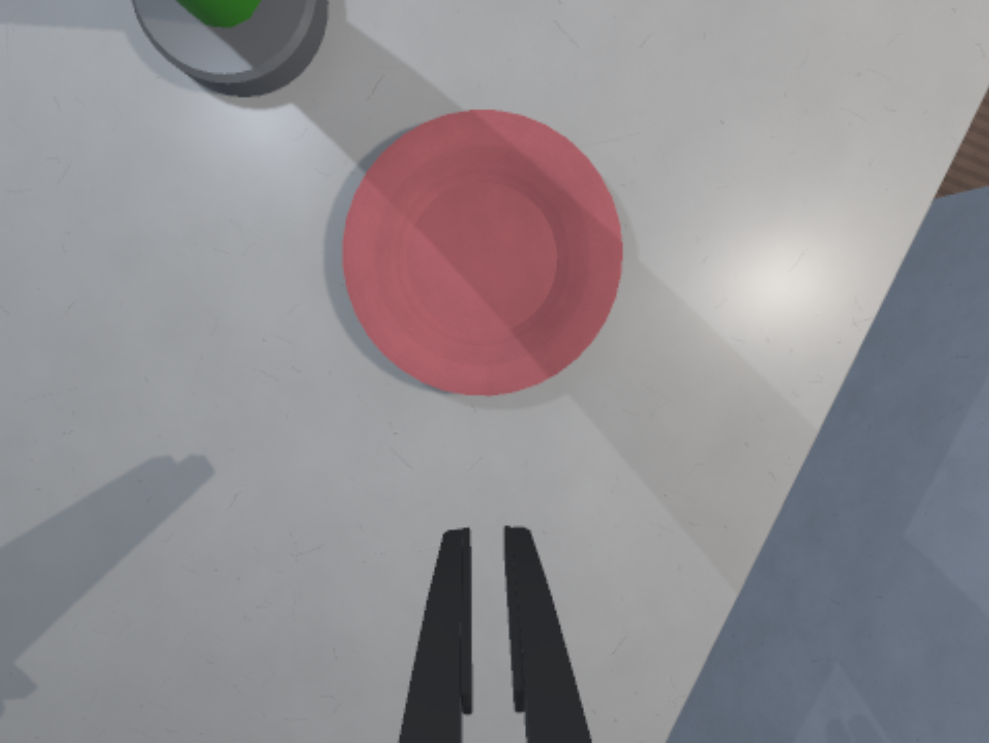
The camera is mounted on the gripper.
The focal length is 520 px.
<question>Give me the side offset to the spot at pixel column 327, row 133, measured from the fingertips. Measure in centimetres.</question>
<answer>7.7 centimetres left.</answer>
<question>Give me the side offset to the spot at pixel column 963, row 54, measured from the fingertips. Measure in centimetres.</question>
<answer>24.4 centimetres right.</answer>
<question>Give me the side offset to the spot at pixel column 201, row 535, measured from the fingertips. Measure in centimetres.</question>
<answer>16.0 centimetres left.</answer>
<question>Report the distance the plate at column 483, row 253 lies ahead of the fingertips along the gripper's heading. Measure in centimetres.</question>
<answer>17.7 centimetres.</answer>
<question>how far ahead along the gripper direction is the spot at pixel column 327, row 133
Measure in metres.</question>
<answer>0.212 metres.</answer>
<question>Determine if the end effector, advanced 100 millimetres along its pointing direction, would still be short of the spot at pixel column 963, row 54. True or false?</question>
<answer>True.</answer>
